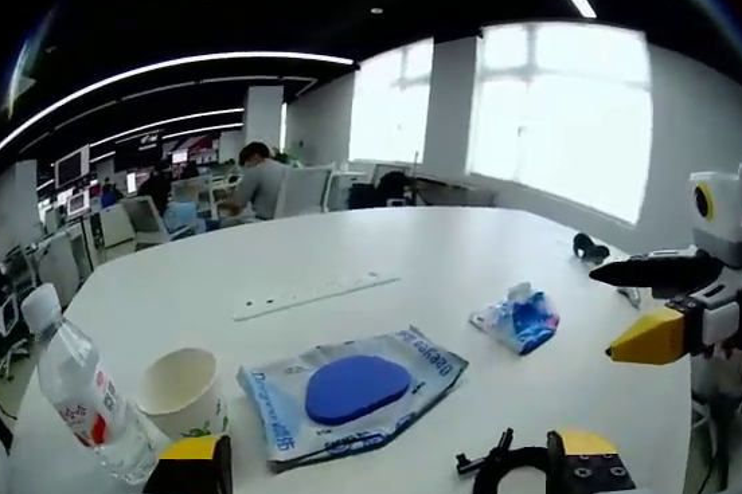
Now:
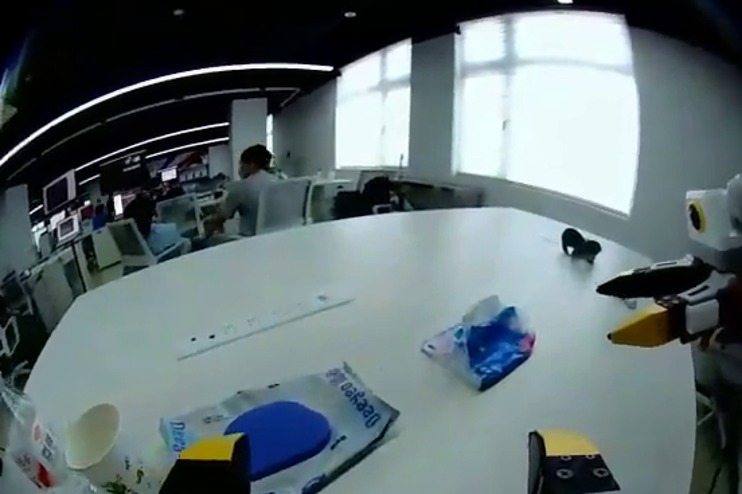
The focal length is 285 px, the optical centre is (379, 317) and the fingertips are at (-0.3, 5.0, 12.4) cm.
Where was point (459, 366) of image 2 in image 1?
[503, 335]
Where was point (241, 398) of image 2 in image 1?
[320, 352]
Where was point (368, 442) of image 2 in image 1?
[445, 387]
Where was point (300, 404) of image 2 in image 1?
[379, 357]
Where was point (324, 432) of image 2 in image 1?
[406, 380]
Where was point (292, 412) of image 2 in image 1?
[373, 364]
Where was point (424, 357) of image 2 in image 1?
[472, 327]
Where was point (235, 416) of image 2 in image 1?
[317, 368]
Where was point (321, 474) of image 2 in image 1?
[411, 412]
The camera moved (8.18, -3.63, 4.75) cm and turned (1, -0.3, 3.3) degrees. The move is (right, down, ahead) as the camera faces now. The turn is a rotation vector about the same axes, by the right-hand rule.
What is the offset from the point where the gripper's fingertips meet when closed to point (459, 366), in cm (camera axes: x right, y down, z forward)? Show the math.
Match in image 1: (503, 335)
Lens distortion: too large to triangulate
Depth by eye ~ 31.1 cm
Right of the camera ~ 9.0 cm
Down from the camera ~ 5.6 cm
From the fingertips = (right, down, depth) - fingertips = (9.0, 5.6, 31.1) - (-0.3, 5.0, 12.4) = (9.3, 0.6, 18.7) cm
Would the fingertips close on that exact spot? no
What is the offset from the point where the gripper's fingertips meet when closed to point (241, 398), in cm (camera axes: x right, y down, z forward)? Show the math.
Match in image 1: (320, 352)
Lens distortion: too large to triangulate
Depth by eye ~ 26.3 cm
Right of the camera ~ -14.4 cm
Down from the camera ~ 8.3 cm
From the fingertips = (right, down, depth) - fingertips = (-14.4, 8.3, 26.3) - (-0.3, 5.0, 12.4) = (-14.1, 3.3, 13.9) cm
Would the fingertips close on that exact spot? no
